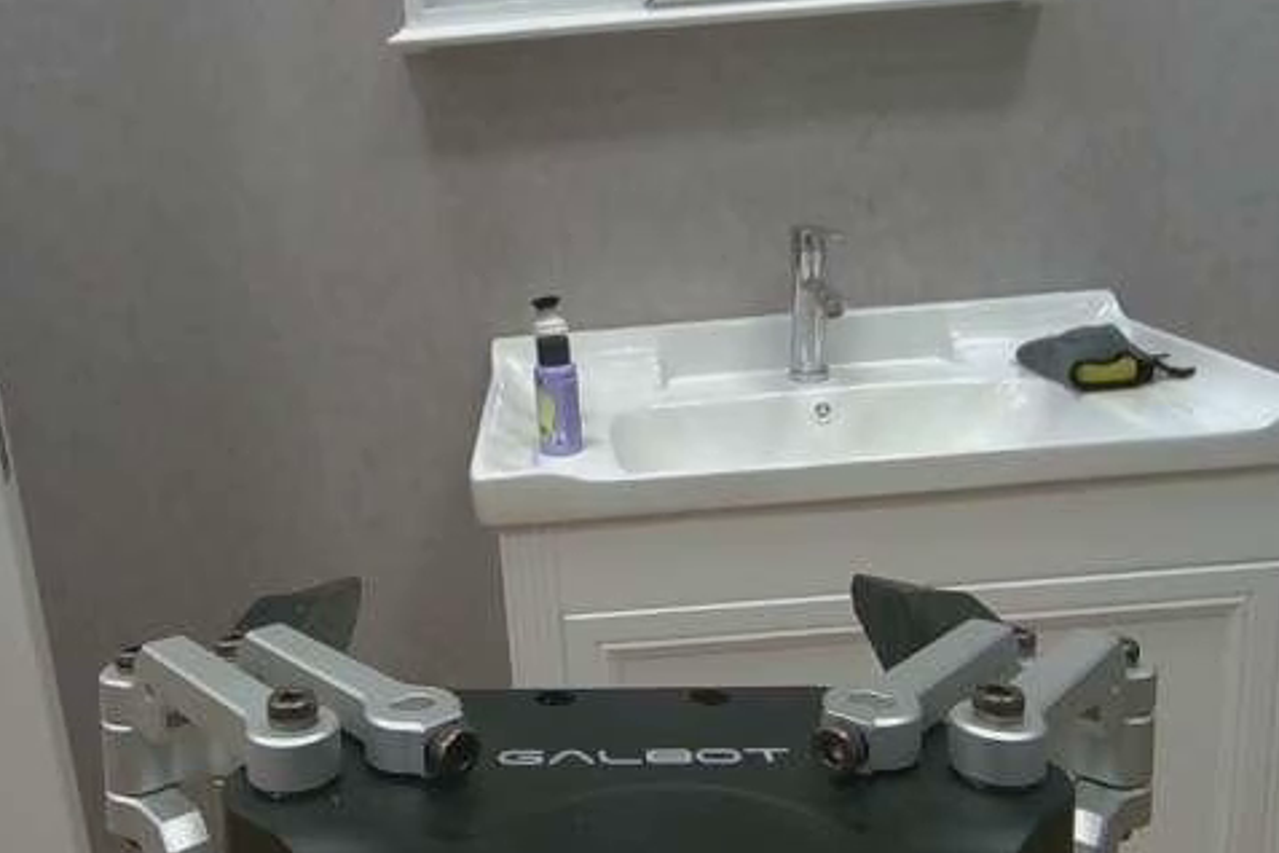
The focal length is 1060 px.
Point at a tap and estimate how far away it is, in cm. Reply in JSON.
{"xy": [813, 293], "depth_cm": 125.6}
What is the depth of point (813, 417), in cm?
126.9
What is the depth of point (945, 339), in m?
1.348
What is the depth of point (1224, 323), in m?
1.384
